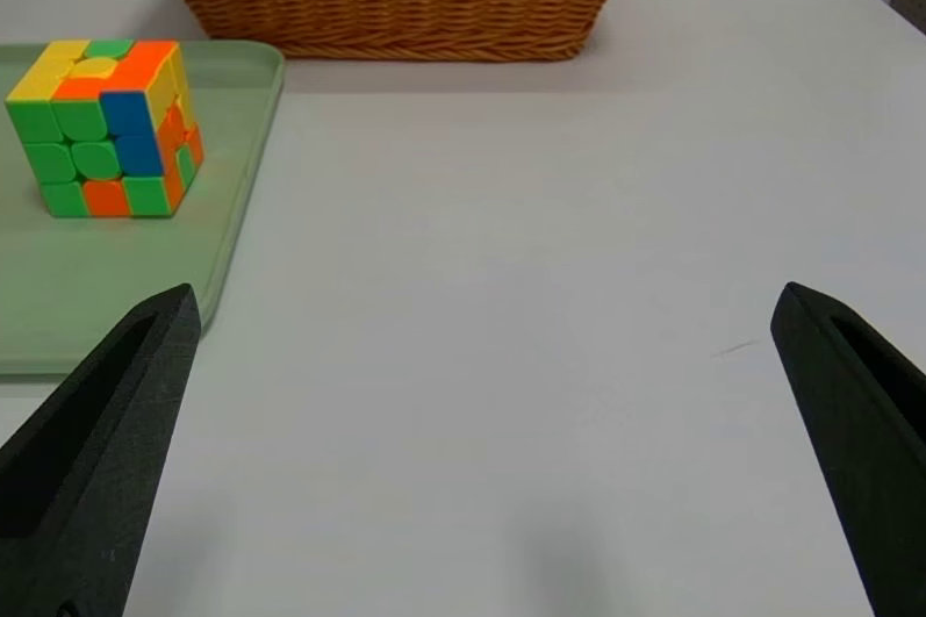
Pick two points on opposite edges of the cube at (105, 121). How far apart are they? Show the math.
Physical size ≈ 7.5 cm
Edge pixels: (105, 40), (105, 216)
Size in the image = 216 − 40 = 176 px
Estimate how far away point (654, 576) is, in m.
0.20
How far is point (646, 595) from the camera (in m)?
0.20
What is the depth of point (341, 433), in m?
0.24
